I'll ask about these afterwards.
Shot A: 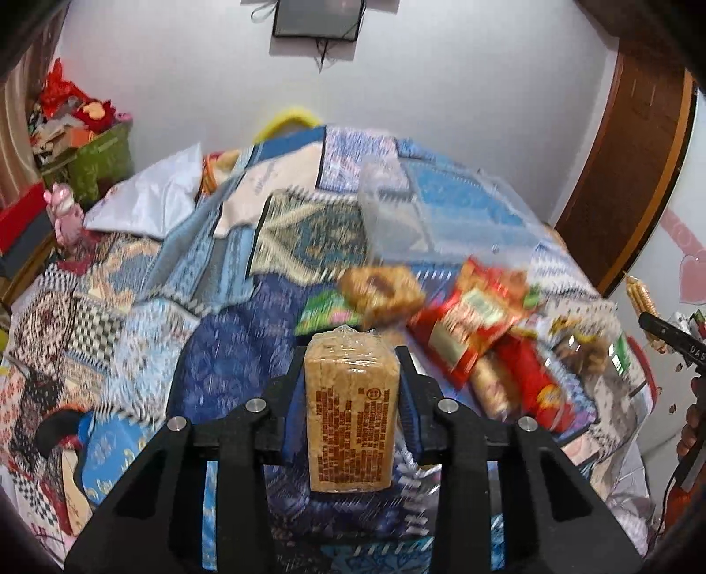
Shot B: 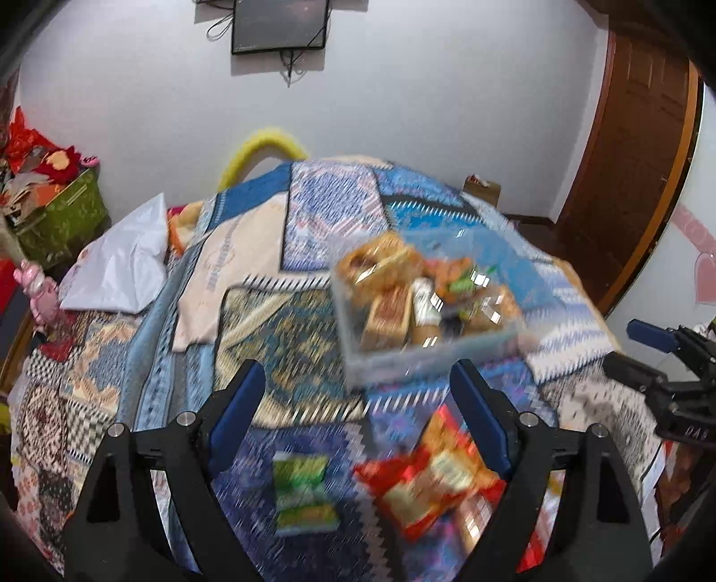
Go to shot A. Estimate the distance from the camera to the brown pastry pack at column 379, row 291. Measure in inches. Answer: about 9.0 in
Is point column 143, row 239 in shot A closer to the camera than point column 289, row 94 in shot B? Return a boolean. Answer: true
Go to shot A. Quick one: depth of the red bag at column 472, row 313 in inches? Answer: about 7.8 in
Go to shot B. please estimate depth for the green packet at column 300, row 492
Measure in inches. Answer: about 6.6 in
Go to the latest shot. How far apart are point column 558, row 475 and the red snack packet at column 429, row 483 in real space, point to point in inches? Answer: about 5.4 in
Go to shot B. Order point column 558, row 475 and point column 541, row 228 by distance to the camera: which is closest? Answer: point column 558, row 475
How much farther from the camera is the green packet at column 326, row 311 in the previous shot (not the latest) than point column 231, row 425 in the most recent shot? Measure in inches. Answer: 5.8 in
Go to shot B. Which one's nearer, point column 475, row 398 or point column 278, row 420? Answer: point column 475, row 398
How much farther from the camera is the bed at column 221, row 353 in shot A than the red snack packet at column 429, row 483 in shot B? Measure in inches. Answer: 2.6 in
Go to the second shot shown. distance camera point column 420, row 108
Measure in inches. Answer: about 44.8 in
